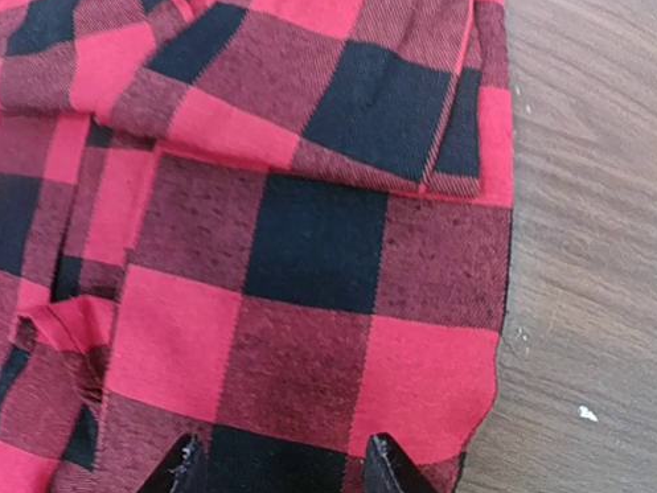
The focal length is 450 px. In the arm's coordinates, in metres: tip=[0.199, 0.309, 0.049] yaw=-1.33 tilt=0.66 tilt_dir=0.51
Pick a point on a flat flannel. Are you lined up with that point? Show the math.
Flat flannel: pixel (284, 247)
Spot straight below the gripper: (303, 429)
Offset right in the picture: about -0.005 m
Offset up in the picture: about 0.054 m
Picture right, in the arm's axes = (cos(yaw), sin(yaw)) = (cos(-1.33), sin(-1.33)) = (0.238, -0.971)
Picture up, in the arm's axes = (-sin(yaw), cos(yaw)) = (0.971, 0.238)
Move = offset right * picture right + offset up * picture up = -0.005 * (0.238, -0.971) + 0.054 * (0.971, 0.238) = (0.051, 0.018) m
Target = tip + move = (0.199, 0.309) + (0.051, 0.018) = (0.250, 0.327) m
Distance to move = sqrt(0.051^2 + 0.018^2) = 0.054 m
Lined up (within 0.02 m)? 0.054 >= 0.02, so no
